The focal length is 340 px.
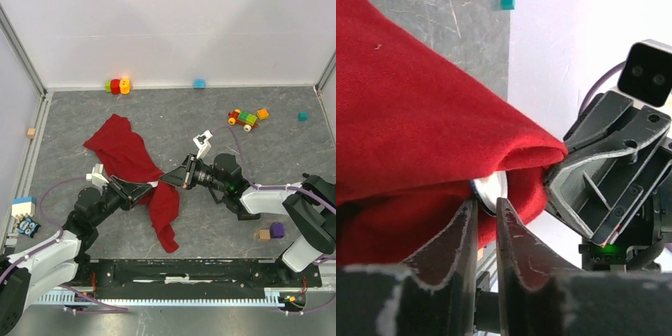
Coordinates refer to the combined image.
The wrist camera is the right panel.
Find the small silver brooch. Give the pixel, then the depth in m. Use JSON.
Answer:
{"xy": [493, 190], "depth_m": 0.145}

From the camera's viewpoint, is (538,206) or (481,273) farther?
(481,273)

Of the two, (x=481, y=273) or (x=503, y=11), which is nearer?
(x=481, y=273)

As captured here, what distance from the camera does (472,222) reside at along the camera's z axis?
12.3 centimetres

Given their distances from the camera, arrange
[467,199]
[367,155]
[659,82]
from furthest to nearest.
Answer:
[659,82], [467,199], [367,155]

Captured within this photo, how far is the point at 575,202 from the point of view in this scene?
21.4 centimetres

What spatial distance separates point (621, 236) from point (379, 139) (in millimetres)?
281

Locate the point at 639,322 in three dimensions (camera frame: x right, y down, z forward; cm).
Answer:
(1.2, 1.4, 3.1)

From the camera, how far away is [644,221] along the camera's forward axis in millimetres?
325

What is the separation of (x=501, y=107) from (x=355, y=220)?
0.088m

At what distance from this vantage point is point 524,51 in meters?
0.840

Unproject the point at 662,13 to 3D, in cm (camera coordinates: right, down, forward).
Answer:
(35.7, -34.9, 77.1)

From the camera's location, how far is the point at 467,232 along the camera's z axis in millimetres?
108

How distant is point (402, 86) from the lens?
136 mm

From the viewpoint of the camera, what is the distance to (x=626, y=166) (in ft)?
0.773

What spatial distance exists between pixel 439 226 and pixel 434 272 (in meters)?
0.079

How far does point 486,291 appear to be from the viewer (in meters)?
0.588

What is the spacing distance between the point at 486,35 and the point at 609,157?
0.452m
